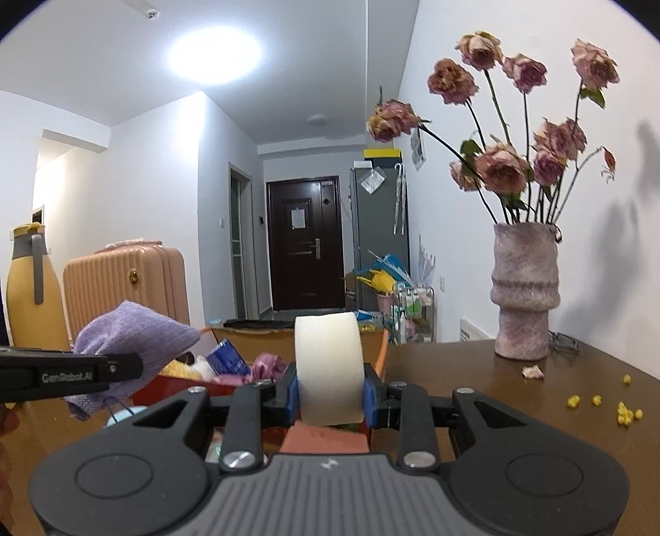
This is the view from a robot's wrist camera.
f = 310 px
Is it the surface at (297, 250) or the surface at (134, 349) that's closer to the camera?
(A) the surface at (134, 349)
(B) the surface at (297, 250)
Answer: (A) the surface at (134, 349)
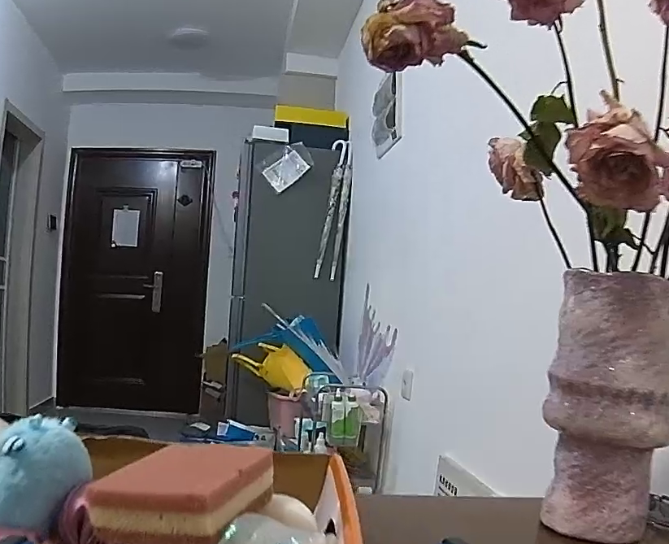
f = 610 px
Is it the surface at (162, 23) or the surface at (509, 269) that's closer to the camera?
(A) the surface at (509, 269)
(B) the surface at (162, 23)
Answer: (A) the surface at (509, 269)
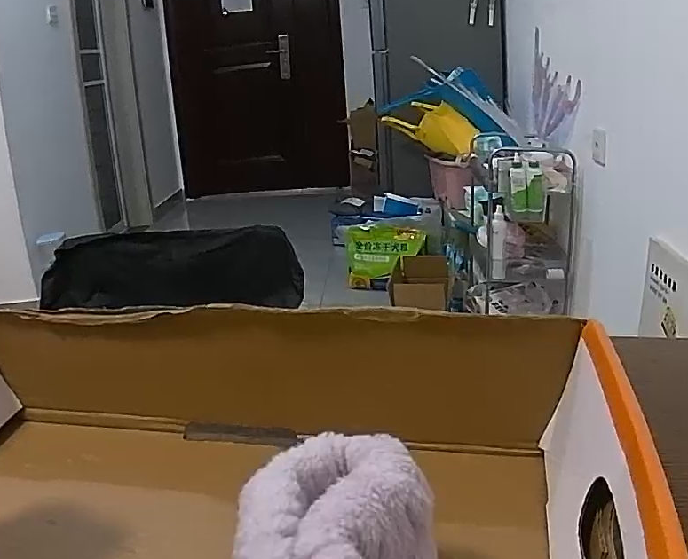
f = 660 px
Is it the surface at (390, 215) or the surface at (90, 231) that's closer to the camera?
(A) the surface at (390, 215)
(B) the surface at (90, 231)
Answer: (A) the surface at (390, 215)
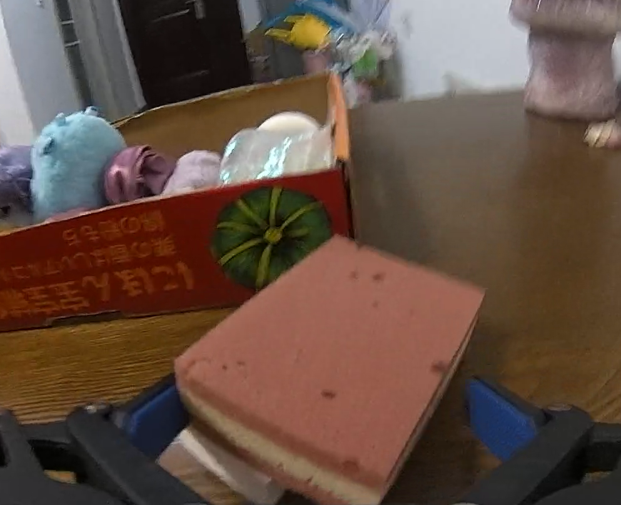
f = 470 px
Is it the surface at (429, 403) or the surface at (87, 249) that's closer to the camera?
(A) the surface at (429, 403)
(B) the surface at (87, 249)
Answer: (A) the surface at (429, 403)
